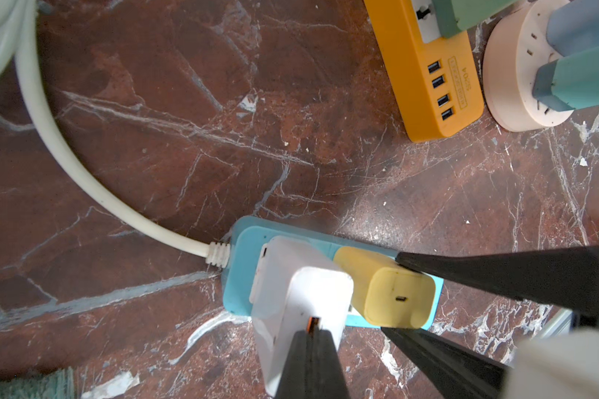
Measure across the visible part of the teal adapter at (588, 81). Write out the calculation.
Physical size ≈ 4.0 cm
Edge pixels: (582, 51), (593, 105)
Apparent size = √((593 - 582)² + (105 - 51)²) = 55 px
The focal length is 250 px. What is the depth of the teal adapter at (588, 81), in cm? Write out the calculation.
Distance from the camera = focal length × physical size / apparent size = 250 × 4.0 / 55 = 18.2 cm
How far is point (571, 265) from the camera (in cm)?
7.9
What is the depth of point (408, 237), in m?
0.214
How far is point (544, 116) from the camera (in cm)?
21.6
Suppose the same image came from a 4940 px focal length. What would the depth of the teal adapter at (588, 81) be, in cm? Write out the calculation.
Distance from the camera = focal length × physical size / apparent size = 4940 × 4.0 / 55 = 359.3 cm
